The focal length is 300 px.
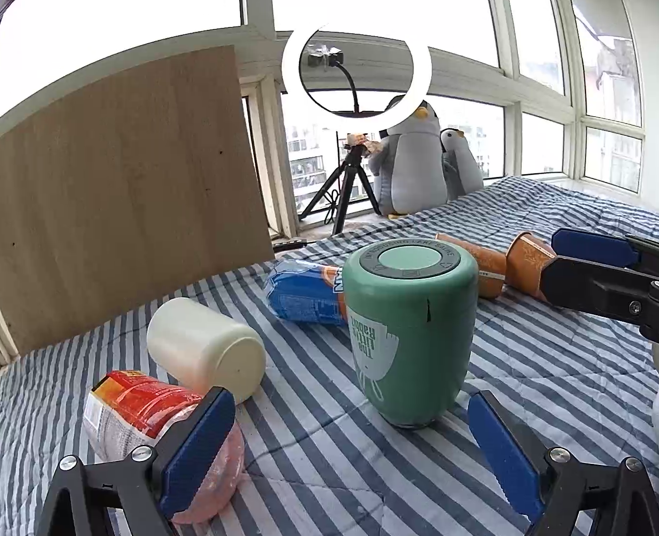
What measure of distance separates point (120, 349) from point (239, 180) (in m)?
0.320

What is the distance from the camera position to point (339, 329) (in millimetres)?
305

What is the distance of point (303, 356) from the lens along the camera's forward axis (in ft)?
0.900

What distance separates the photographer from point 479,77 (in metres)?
0.705

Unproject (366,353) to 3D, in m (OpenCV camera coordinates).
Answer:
(0.020, 0.046, 0.159)

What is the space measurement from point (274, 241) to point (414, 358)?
0.512 metres

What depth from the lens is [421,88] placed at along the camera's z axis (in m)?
0.436

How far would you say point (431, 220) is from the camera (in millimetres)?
570

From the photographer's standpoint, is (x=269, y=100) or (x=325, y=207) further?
(x=325, y=207)

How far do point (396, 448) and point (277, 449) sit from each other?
3.32 inches

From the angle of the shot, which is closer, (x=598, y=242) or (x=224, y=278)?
(x=598, y=242)

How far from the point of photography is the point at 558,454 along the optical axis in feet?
0.172

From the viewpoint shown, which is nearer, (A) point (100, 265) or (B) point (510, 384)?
(B) point (510, 384)

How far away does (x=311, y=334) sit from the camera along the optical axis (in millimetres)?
303

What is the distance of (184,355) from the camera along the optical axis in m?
0.206

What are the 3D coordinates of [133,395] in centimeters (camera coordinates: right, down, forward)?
(-12.0, 7.1, 14.1)

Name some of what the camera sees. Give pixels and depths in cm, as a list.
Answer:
- white bottle (204,348): 20.1 cm
- green cup (410,331): 13.8 cm
- striped bedcover (351,508): 13.8 cm
- blue can (304,292): 29.2 cm

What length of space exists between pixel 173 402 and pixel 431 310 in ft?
0.467
